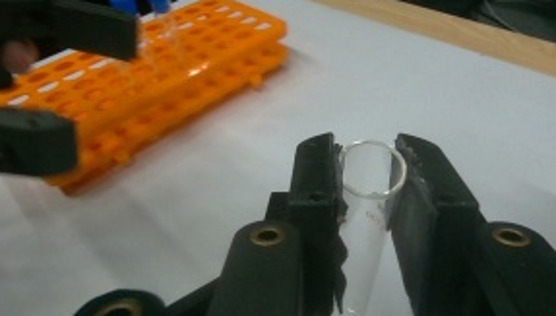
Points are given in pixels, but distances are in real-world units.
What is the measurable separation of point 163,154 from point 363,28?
0.261 m

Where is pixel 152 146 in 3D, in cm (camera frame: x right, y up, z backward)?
(-10.5, 1.0, -36.8)

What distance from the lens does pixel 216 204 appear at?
1.015ft

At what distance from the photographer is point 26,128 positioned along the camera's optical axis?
143 mm

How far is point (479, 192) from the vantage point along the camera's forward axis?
27.6 cm

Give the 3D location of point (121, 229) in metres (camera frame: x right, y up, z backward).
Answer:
(-0.108, -0.050, -0.306)

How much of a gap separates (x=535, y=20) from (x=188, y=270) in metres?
1.837

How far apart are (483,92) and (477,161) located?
91 mm

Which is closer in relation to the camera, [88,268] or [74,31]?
[74,31]

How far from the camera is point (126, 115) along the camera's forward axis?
1.100 feet

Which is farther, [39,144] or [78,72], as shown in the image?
[78,72]

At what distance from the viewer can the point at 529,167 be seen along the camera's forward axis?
28.4 cm

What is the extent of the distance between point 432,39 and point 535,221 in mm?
241

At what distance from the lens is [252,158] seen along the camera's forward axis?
1.110ft

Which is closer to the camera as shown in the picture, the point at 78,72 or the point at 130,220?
the point at 130,220

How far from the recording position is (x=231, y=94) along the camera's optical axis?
0.407 m

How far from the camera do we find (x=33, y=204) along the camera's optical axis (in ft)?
1.109
